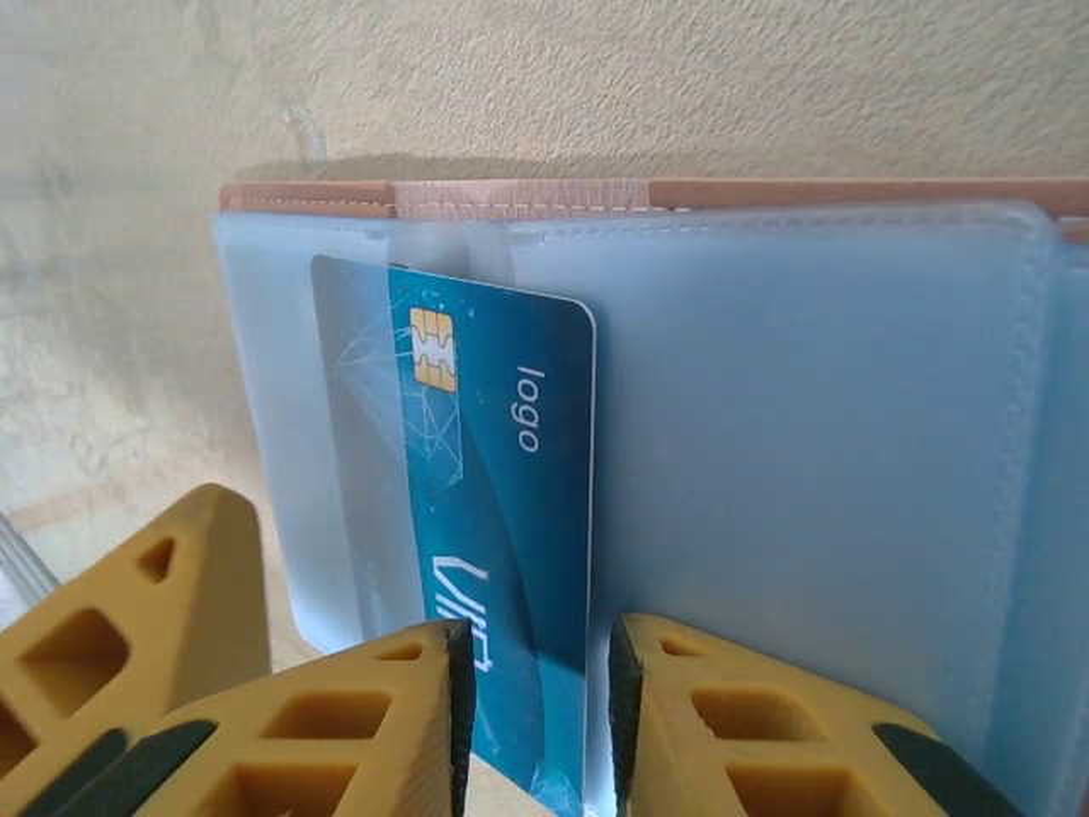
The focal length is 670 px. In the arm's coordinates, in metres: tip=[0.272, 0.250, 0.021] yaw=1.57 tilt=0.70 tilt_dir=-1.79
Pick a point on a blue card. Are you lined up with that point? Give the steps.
Blue card: pixel (504, 511)
Going straight down, the gripper lands at: (551, 641)
Error right in the picture ≈ -0.008 m
Error up in the picture ≈ 0.018 m
Picture right, in the arm's axes = (cos(yaw), sin(yaw)) = (cos(1.57), sin(1.57)) = (0.001, 1.000)
Picture up, in the arm's axes = (-sin(yaw), cos(yaw)) = (-1.000, 0.001)
Move = error right · picture right + error up · picture up = -0.008 · (0.001, 1.000) + 0.018 · (-1.000, 0.001) = (-0.018, -0.008) m
New position = tip + move = (0.272, 0.250) + (-0.018, -0.008) = (0.254, 0.242) m
Length of the move = √((-0.018)² + (-0.008)²) = 0.01970 m
Lined up (within 0.02 m)? 0.01970 < 0.02, so yes
